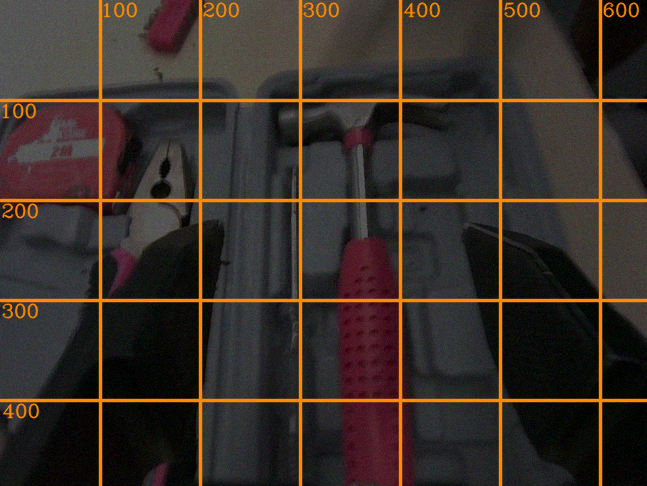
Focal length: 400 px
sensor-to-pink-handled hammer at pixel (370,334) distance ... 13.5 centimetres
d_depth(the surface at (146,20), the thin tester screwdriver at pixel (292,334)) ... 12.2 centimetres
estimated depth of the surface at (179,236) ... 8.2 centimetres
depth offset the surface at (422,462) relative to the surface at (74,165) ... -4.5 centimetres
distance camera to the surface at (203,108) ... 18.9 centimetres
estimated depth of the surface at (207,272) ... 8.3 centimetres
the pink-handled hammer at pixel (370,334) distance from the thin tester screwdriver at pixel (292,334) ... 3.1 centimetres
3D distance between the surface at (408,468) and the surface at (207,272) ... 8.7 centimetres
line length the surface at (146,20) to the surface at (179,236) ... 25.9 centimetres
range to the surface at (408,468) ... 11.8 centimetres
